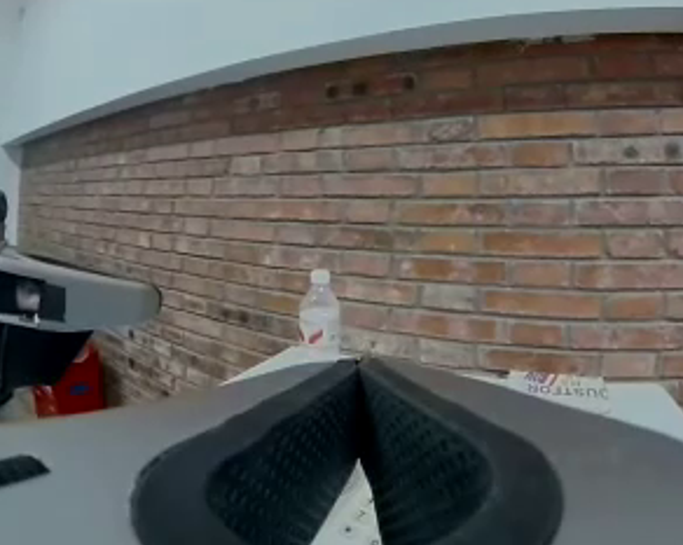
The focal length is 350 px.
Does point (73, 251) fall at a range of less than 700 millimeters from the camera?
A) No B) Yes
Answer:
A)
Next, the distance between point (490, 61) and point (90, 181).
A) 981 millimeters B) 604 millimeters C) 1595 millimeters D) 372 millimeters
Answer:
C)
Which is farther away in this picture, point (90, 181) or point (567, 129)?
A) point (567, 129) B) point (90, 181)
Answer:
B)
Based on this photo, what's the distance between point (567, 129) and point (73, 251)?
A) 3598 millimeters B) 6782 millimeters C) 1013 millimeters D) 1909 millimeters
Answer:
D)
Range to point (599, 359)?
A) 375 millimeters B) 980 millimeters C) 1584 millimeters D) 606 millimeters
Answer:
D)
Tell me the distance from the camera to point (490, 61).
A) 1122 millimeters B) 607 millimeters C) 2075 millimeters
Answer:
B)
Is distance camera to point (649, 78) smaller than 1000 millimeters?
A) No B) Yes
Answer:
B)
depth of point (356, 24)
A) 282 millimeters B) 404 millimeters C) 196 millimeters D) 580 millimeters
Answer:
D)
